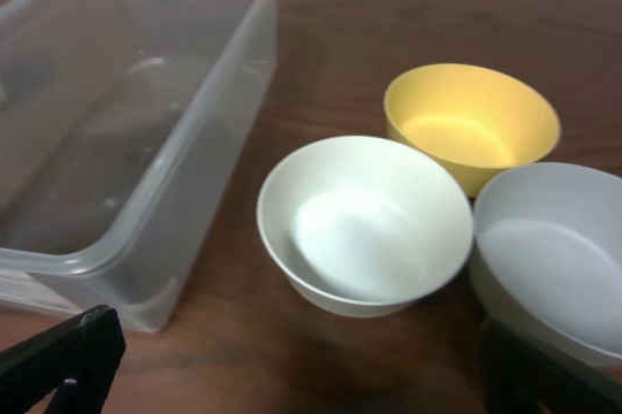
[request] How far does the bowl at column 365, row 216 sit from the gripper fingertips? Measure in centimeters.
[reply] roughly 17.4 centimeters
[request] Horizontal alignment with the container at column 76, row 194 requires moving which way, left or right?
[reply] Pretty sure it's left.
[request] Is the container at column 76, row 194 beyond where the jaws end up after a 30 centimeters advance along their pointing direction? Write 1 for yes and 0 for no.
[reply] 0
